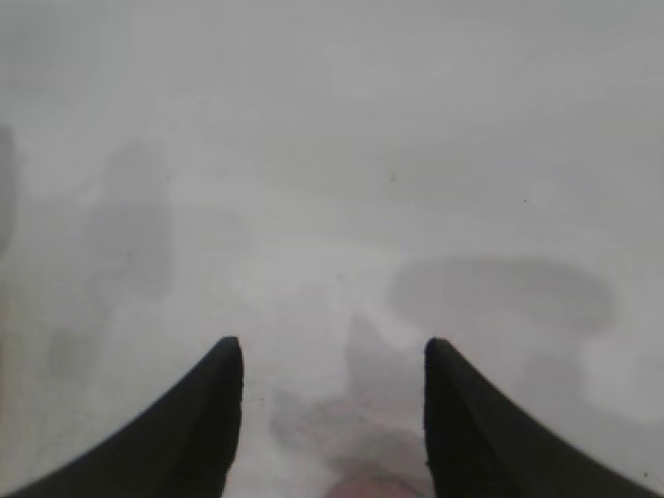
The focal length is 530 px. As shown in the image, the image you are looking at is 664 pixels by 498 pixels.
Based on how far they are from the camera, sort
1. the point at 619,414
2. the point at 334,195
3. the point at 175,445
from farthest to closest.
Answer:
the point at 334,195 > the point at 619,414 > the point at 175,445

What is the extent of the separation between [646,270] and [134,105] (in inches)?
10.23

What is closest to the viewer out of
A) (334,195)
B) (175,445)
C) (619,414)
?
(175,445)

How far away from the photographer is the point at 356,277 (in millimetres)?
235

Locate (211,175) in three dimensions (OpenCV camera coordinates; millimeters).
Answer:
(-63, -31, 269)

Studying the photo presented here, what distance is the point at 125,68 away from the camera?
0.993ft

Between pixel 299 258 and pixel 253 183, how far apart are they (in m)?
0.05

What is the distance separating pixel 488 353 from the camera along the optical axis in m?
0.21

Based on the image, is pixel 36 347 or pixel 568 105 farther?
pixel 36 347

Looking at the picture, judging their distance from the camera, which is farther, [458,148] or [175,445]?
[458,148]

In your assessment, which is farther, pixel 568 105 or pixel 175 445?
pixel 568 105

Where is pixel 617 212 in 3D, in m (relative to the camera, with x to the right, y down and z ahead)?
(0.110, -0.010, 0.210)

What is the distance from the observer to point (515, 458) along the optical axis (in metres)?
0.08

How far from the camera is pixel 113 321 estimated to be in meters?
0.27

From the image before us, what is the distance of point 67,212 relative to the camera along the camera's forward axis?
29.0 cm

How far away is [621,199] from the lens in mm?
210

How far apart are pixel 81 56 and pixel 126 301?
153 mm

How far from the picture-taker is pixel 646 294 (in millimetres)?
200

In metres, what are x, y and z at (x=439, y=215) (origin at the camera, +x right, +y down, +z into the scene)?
(0.045, -0.010, 0.230)

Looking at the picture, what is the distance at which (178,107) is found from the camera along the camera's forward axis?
0.28 m

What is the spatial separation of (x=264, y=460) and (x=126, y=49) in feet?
0.77

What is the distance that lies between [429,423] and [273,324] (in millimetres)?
135
